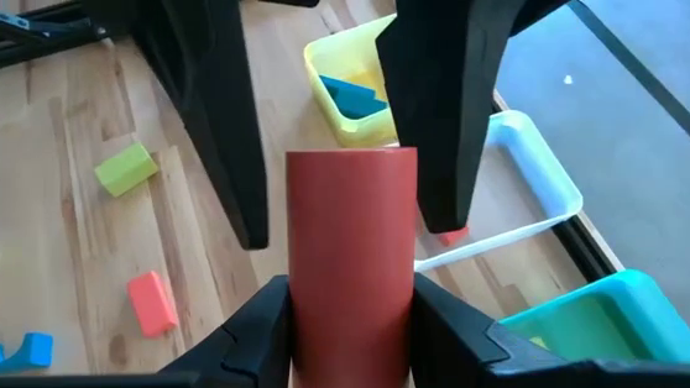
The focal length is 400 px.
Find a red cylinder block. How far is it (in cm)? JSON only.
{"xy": [351, 272], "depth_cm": 8.4}
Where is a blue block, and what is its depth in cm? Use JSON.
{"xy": [349, 100], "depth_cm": 48.3}
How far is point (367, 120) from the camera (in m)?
0.437
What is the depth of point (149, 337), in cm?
40.2
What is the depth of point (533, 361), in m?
0.061
